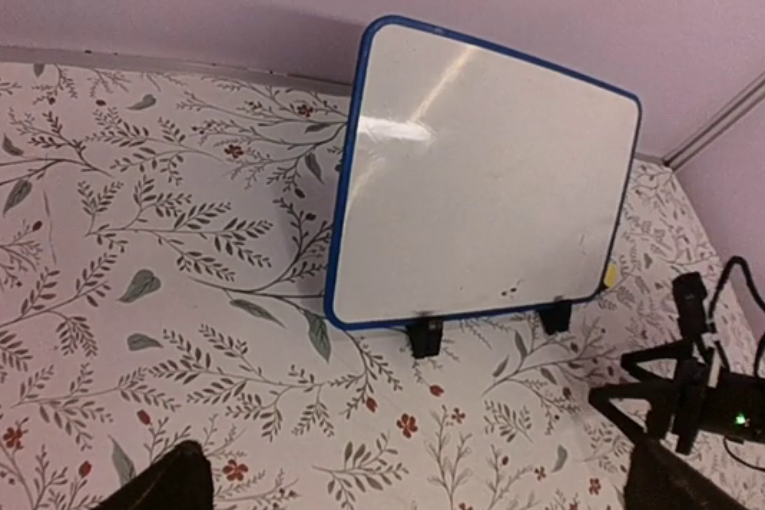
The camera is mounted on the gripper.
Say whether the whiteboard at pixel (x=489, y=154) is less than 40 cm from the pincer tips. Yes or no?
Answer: Yes.
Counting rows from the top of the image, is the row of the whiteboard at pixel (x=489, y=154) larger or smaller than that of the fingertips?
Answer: Smaller.
